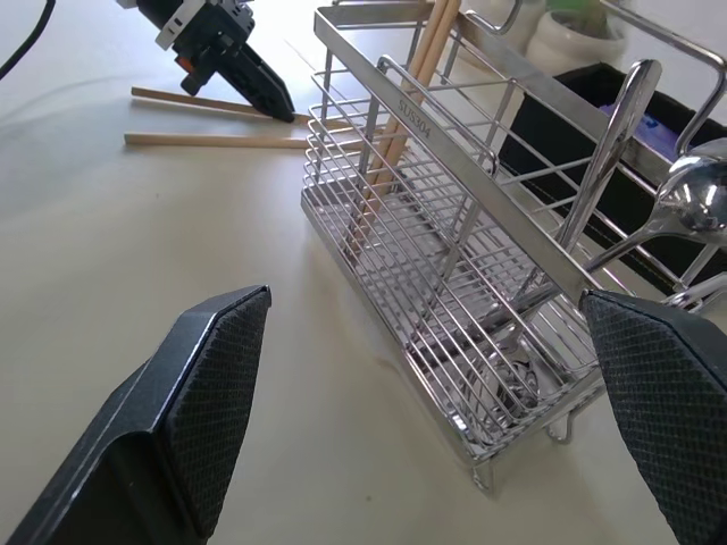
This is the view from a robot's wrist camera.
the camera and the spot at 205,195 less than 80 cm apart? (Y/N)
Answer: Y
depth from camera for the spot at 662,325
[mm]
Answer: Along the camera's viewing axis, the spot at 662,325 is 75 mm out.
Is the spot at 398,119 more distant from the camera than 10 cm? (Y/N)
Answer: Y
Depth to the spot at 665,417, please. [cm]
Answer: Along the camera's viewing axis, the spot at 665,417 is 7.2 cm out.
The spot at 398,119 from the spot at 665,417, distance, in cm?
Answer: Between the spot at 398,119 and the spot at 665,417, the distance is 15.0 cm.
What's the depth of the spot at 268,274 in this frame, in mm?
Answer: The spot at 268,274 appears at a camera distance of 291 mm.
